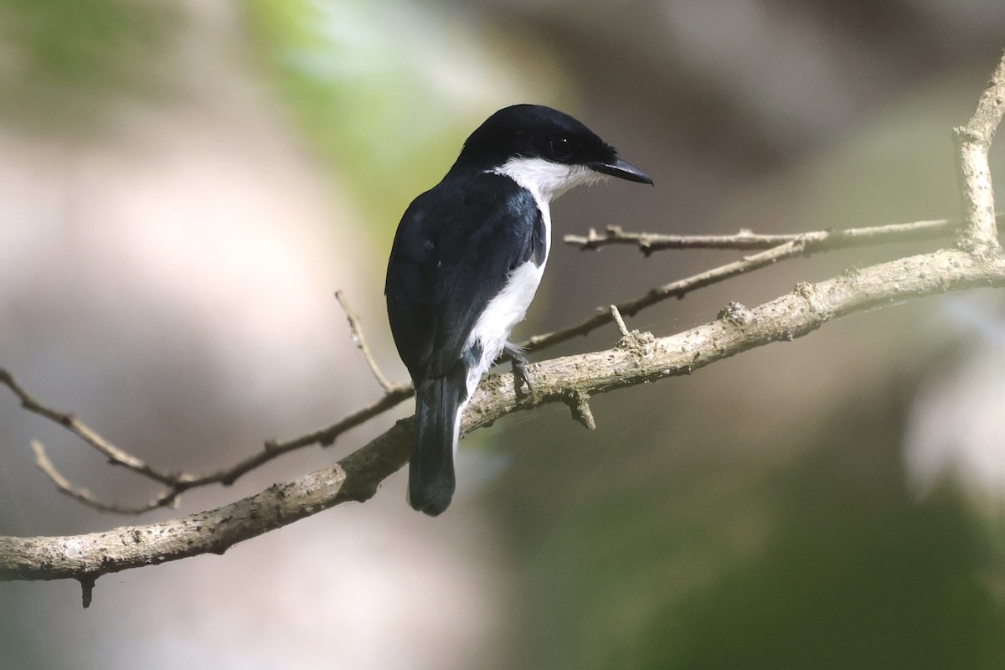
Operator: Is the point at (276, 428) in excess of 0.2 m from the lens? Reply YES or NO.
Robot: YES
Operator: Tell me the distance from the viewpoint to the point at (48, 394). Report lengths in m. A rough figure will do. Number only.
Robot: 0.32
Operator: How far does the camera sit from the black-winged flycatcher-shrike in m? A rough figure will do. Number only.
Robot: 0.32
Operator: Straight-line distance, the black-winged flycatcher-shrike seen at (481, 267) to the point at (265, 344) in m? A rough figure will do. Number only.
Robot: 0.07
Operator: I'm wondering how far the point at (48, 394) is from the point at (313, 377). Report lengths in m. A rough figure will do. Number only.
Robot: 0.07
Operator: what is distance of the point at (313, 377) to the camera
Report lengths in m. A rough figure will do. Number only.
Robot: 0.34
